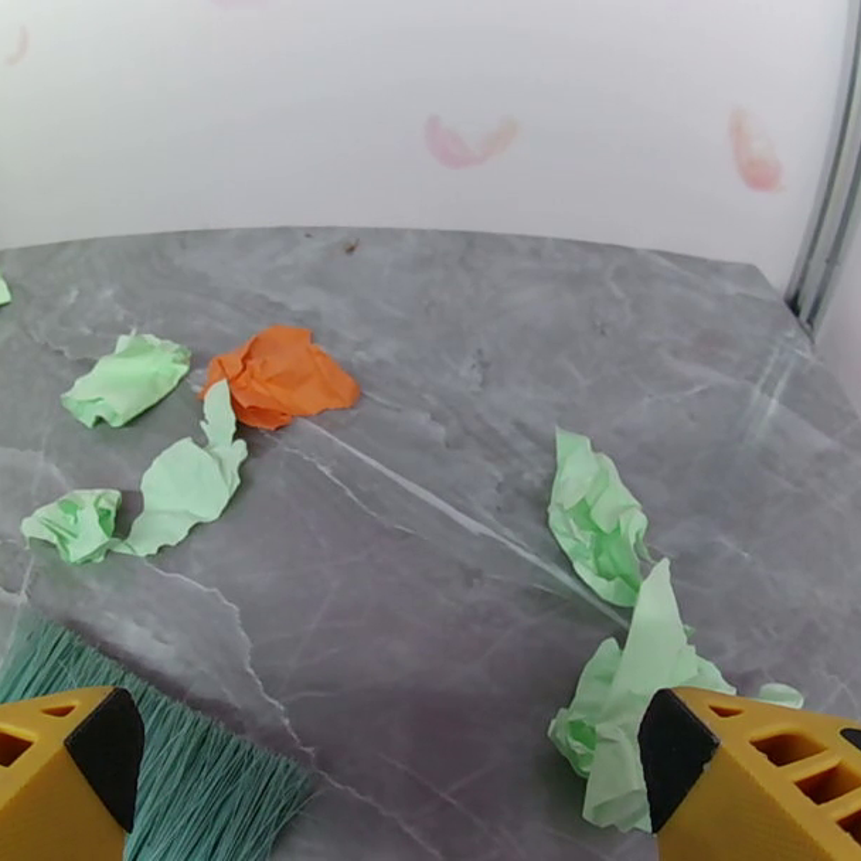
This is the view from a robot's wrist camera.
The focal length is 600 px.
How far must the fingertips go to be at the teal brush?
10.7 cm
